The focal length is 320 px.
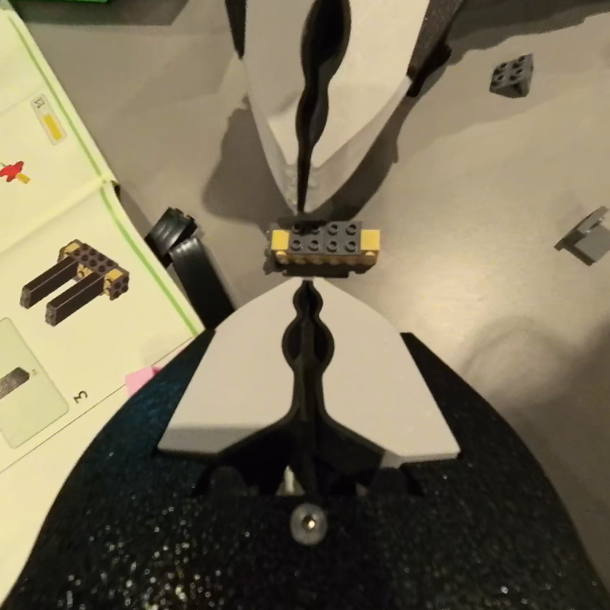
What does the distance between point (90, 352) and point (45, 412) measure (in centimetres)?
3.4

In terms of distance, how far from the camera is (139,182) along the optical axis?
183 mm

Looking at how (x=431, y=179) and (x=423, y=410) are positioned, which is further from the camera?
(x=431, y=179)

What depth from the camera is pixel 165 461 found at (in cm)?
6.3

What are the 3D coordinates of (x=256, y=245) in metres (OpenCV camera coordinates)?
(-0.025, -0.031, 0.163)

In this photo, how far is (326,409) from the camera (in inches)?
2.86

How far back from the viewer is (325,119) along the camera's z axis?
11.5 cm

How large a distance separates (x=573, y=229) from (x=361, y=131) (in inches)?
4.21

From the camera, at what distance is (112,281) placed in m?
0.15

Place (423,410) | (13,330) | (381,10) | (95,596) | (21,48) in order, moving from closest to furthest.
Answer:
(95,596) < (423,410) < (381,10) < (13,330) < (21,48)

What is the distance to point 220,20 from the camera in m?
0.21

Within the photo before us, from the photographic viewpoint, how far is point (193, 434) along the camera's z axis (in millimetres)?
67

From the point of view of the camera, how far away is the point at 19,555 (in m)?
0.14

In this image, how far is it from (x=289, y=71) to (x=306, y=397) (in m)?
0.13

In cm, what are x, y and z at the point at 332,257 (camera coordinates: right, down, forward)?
(1.2, -2.1, 14.3)

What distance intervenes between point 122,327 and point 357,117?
13.7cm

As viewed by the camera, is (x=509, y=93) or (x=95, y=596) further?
(x=509, y=93)
